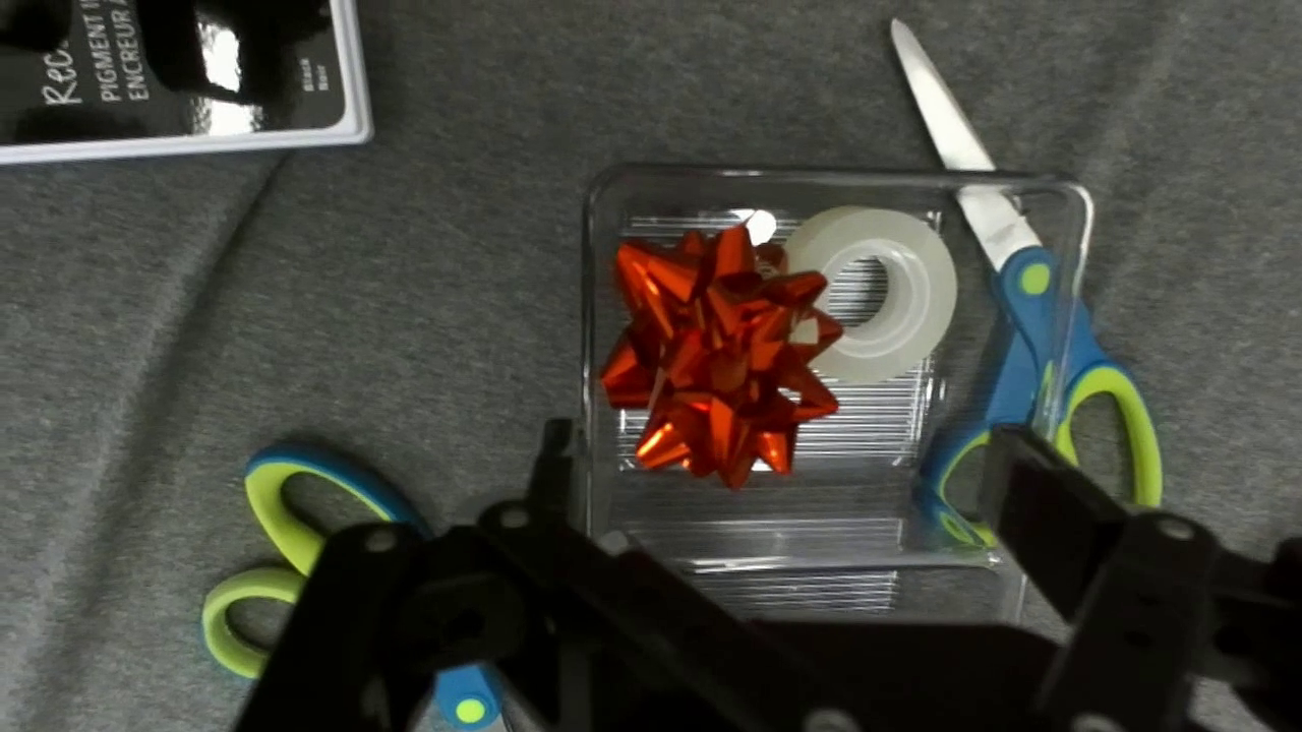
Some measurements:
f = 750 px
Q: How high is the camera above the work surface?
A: The lens's height over the work surface is 23.7cm.
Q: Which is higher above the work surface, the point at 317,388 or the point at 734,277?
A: The one that's higher is the point at 734,277.
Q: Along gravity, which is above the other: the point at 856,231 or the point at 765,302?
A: The one that's higher is the point at 765,302.
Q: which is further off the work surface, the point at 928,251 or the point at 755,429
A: Of the point at 928,251 and the point at 755,429, the point at 755,429 is higher.
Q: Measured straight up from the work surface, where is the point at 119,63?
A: Relative to the work surface, the height of the point at 119,63 is 1.7cm.
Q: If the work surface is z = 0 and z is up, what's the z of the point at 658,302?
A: Measured up from the work surface, the point at 658,302 is at 5.8cm.
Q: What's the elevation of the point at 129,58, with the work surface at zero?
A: The point at 129,58 is 1.6cm above the work surface.
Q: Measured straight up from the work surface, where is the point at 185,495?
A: Relative to the work surface, the height of the point at 185,495 is 0.0cm.
